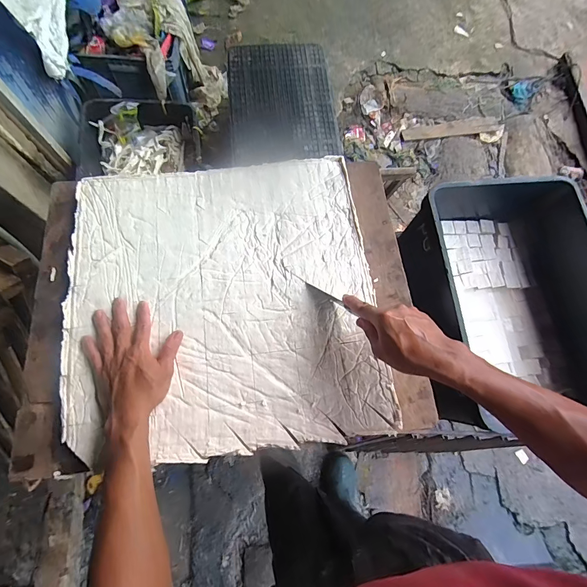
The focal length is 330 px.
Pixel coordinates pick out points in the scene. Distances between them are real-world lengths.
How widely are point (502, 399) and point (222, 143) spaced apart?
1.642 meters

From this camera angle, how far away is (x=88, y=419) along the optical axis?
47.0 centimetres

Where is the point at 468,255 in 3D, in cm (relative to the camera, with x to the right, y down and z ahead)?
(55.2, -11.9, 105.8)

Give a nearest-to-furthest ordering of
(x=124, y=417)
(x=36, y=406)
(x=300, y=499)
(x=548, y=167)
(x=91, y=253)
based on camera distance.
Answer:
(x=124, y=417) < (x=36, y=406) < (x=91, y=253) < (x=300, y=499) < (x=548, y=167)

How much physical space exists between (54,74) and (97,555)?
142.9 centimetres

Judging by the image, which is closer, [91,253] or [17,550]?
[91,253]

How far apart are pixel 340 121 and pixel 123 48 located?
1036 millimetres

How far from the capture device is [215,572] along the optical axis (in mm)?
1159

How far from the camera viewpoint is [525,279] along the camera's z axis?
1.105m

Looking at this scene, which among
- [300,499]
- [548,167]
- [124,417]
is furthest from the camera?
[548,167]

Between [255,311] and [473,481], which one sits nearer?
[255,311]

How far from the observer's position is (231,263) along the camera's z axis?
56.3 cm

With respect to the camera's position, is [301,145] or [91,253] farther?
[301,145]

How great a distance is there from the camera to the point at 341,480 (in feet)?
3.934

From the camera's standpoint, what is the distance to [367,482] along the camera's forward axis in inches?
49.50

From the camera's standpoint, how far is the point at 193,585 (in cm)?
114.0

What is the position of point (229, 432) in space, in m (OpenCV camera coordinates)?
(-0.091, 0.199, 0.478)

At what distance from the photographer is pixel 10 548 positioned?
3.647ft

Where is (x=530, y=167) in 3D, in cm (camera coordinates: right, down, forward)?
(122.3, -64.9, 173.0)

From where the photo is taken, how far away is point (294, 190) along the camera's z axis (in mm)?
611

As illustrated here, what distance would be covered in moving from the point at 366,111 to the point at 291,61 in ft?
1.779

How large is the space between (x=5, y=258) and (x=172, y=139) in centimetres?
83.2

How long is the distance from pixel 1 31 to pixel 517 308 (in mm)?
1783
